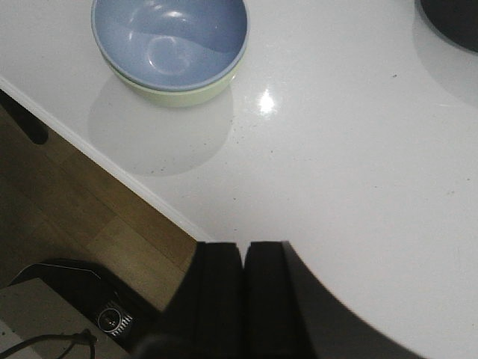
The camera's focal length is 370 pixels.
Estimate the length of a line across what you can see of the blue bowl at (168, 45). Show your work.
Physical size ≈ 12.2 cm
Edge pixels: (98, 45), (245, 45)
Apparent size = 245 - 98 = 147 px
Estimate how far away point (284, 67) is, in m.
0.398
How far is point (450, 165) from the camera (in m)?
0.367
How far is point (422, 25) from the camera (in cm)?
43.5
